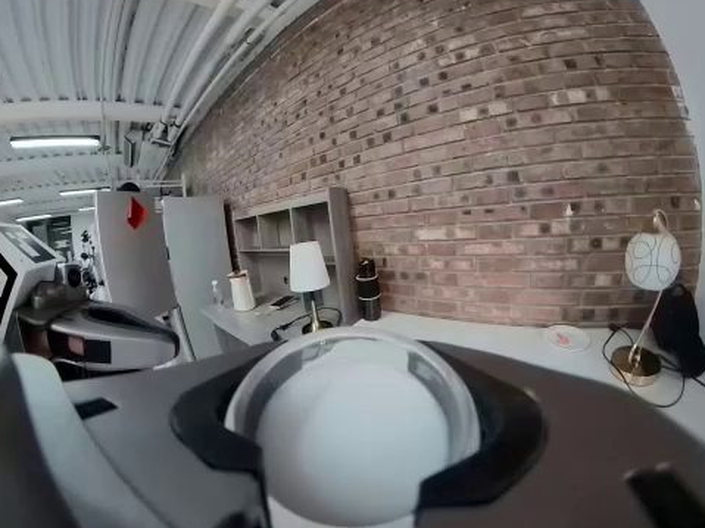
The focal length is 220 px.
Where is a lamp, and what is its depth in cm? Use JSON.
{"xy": [306, 261], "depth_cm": 81.9}
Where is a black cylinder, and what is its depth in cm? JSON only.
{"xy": [368, 284], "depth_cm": 88.5}
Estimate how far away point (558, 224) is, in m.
0.554
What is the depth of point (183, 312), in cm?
142.2
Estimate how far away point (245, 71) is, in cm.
149.4
